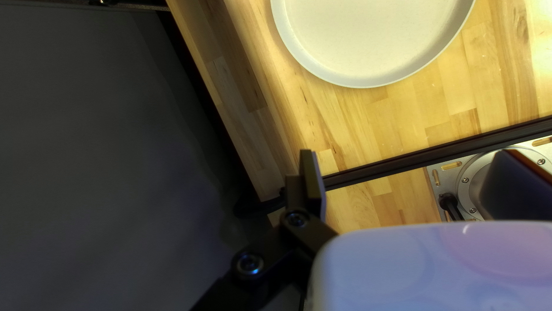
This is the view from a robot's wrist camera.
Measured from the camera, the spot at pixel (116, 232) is 38.8 centimeters away.
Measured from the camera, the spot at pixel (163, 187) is 48.9 centimeters away.
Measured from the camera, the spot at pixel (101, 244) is 36.6 centimeters away.
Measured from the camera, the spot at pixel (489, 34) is 38.6 centimeters away.
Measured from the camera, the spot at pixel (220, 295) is 8.6 centimeters away.
